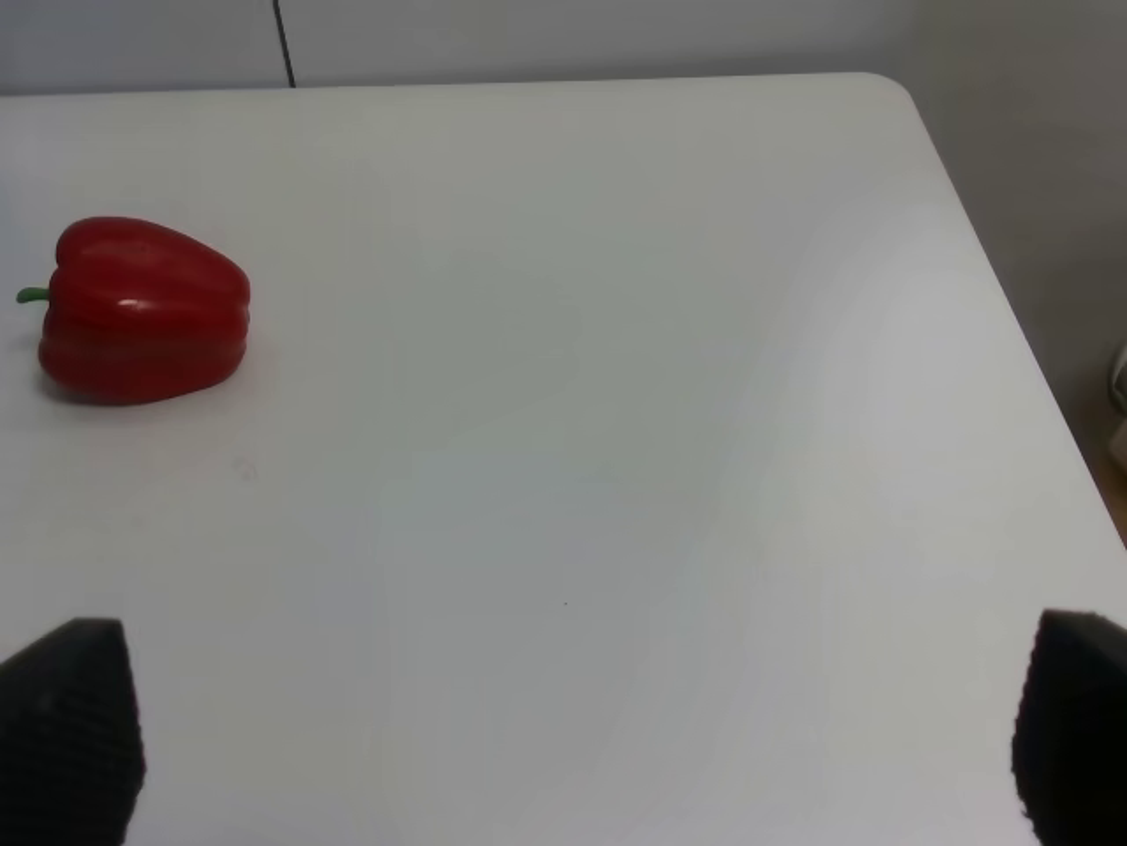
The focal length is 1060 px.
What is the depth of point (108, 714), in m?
0.110
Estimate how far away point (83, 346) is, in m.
0.457
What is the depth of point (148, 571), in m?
0.437
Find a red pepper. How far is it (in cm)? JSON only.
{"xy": [147, 318], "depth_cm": 45.2}
